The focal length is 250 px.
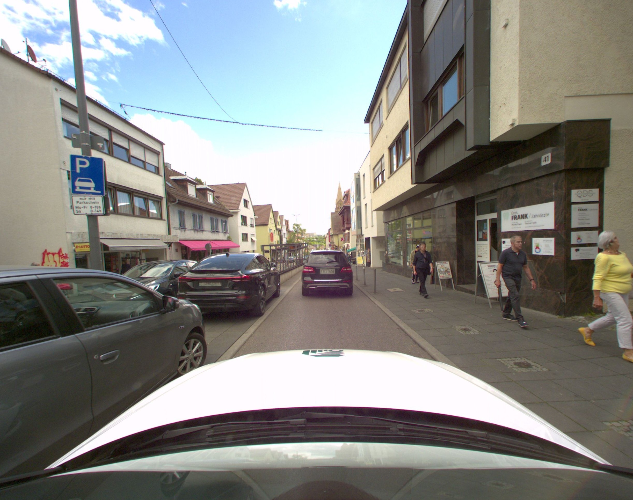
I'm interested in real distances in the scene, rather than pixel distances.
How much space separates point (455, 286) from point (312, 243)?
34.2m

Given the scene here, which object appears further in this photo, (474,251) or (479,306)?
(474,251)

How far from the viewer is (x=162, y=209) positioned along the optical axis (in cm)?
1995

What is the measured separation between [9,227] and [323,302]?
1622 centimetres

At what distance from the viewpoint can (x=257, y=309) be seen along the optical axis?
19.8ft

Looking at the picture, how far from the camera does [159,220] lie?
19399mm

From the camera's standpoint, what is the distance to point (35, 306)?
157 cm

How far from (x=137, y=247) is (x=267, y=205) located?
47.9m

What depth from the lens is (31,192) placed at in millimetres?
12438

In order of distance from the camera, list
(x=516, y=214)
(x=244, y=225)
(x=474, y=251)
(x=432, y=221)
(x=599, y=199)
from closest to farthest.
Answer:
1. (x=599, y=199)
2. (x=516, y=214)
3. (x=474, y=251)
4. (x=432, y=221)
5. (x=244, y=225)

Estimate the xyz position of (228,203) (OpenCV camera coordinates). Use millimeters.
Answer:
(-12911, -6639, 37007)

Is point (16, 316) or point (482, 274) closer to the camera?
point (16, 316)

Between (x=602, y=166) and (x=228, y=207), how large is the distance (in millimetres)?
36659

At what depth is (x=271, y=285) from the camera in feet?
25.4

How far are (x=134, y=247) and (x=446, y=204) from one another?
16.1 m

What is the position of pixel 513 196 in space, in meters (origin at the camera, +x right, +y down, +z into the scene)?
(4.69, -1.24, 5.95)

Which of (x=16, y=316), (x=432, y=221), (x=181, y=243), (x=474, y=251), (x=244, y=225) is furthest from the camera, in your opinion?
(x=244, y=225)

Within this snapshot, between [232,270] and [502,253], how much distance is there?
18.4 feet

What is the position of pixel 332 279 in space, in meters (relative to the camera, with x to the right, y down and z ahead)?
(0.54, 1.02, 8.73)

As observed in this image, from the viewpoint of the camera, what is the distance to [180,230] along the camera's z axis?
22221mm

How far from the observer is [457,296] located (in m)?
7.55

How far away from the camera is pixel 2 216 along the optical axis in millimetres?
12530

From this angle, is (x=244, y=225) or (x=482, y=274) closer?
(x=482, y=274)
